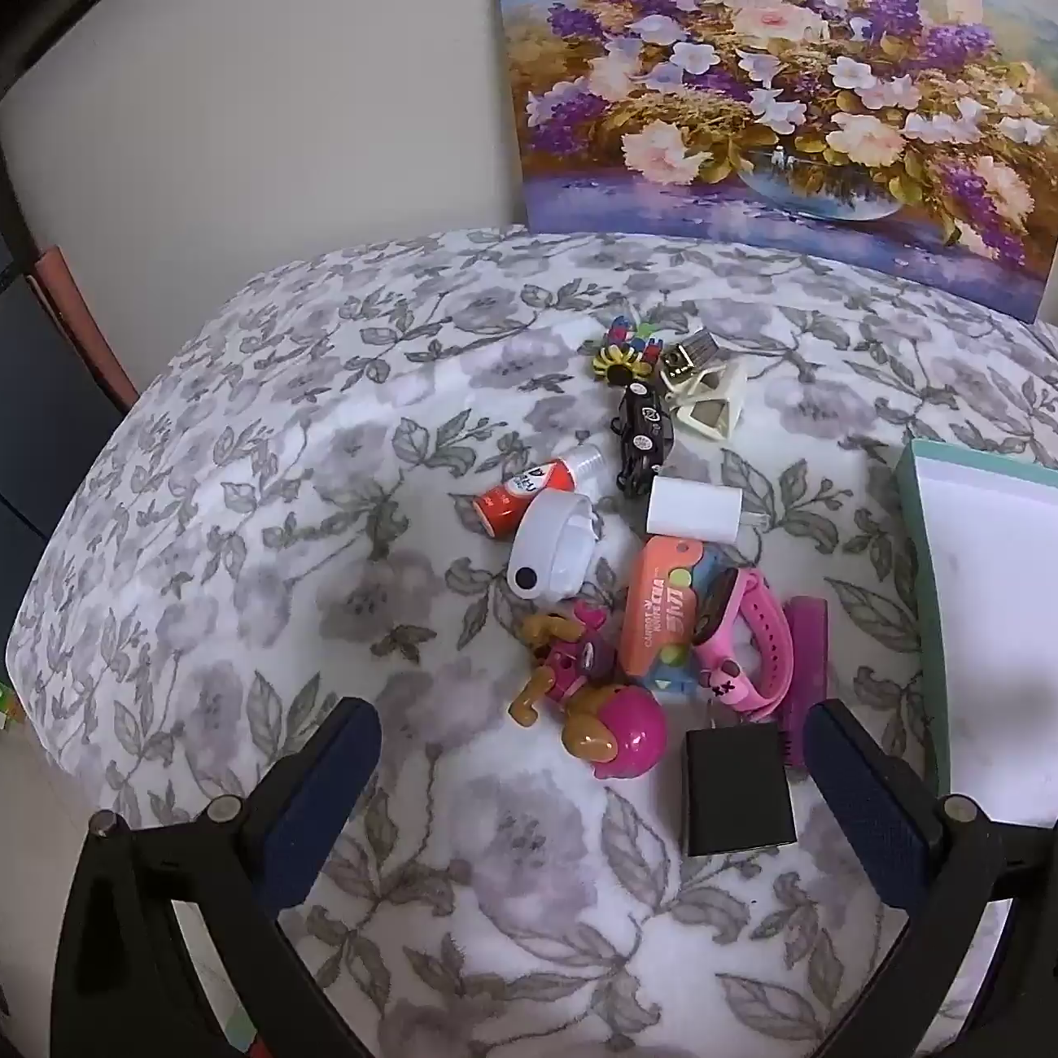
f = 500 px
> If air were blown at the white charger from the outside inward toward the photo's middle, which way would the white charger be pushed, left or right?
Left
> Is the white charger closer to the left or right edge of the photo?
Right
